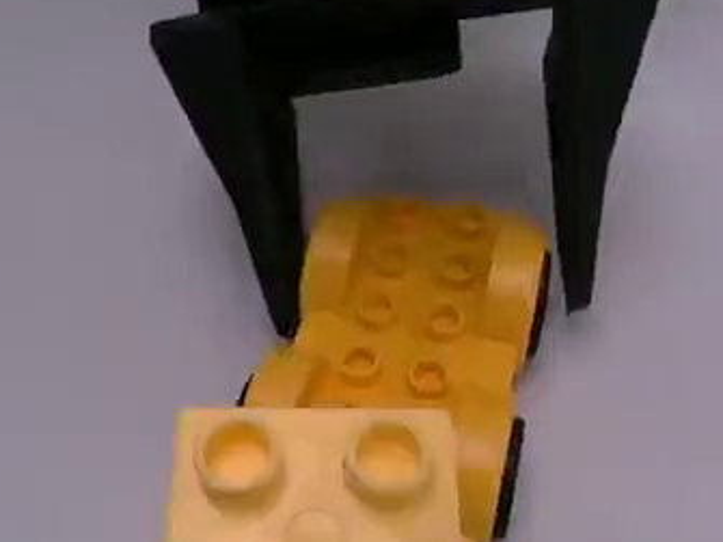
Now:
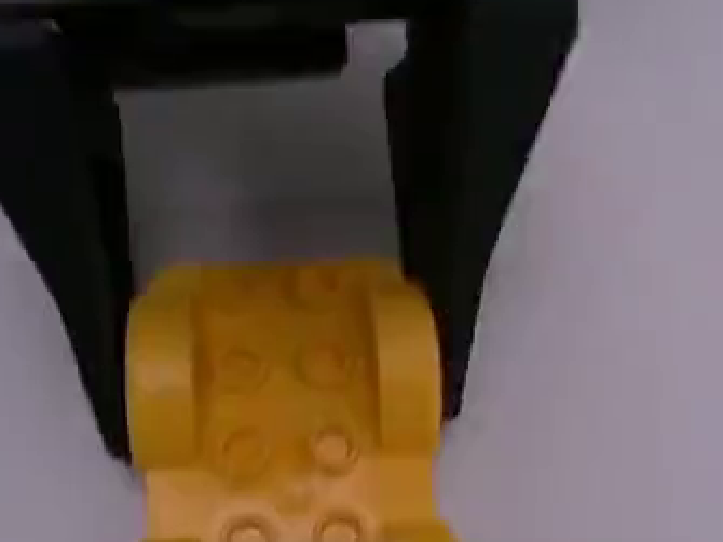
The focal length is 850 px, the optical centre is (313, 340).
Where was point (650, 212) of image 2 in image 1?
[679, 233]
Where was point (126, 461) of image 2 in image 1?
moved
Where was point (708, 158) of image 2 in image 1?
out of view
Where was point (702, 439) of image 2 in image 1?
out of view
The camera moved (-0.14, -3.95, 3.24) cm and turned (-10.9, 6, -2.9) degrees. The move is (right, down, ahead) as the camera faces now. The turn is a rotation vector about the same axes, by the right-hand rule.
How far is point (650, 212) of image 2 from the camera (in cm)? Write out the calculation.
Same point in image 1: (679, 233)
Lens distortion: small
Without the rotation = (679, 233) rotated by (10.9, -6, 2.9) degrees = (599, 87)
Shift in y = 87 - 212 = -125 px
Pixels from centre = 87 - 340 = -253 px
Depth = (focal length × move down - pixels from centre × move ahead) / shift = (850 × (-3.95) - (-253) × 3.24) / (-125) = (-3357.5 - (-819.72)) / (-125) = -2537.78 / (-125) = 20.3 cm
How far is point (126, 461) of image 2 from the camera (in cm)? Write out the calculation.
Same point in image 1: it moved, so can't triangulate
Estimated depth ≈ 17.1 cm
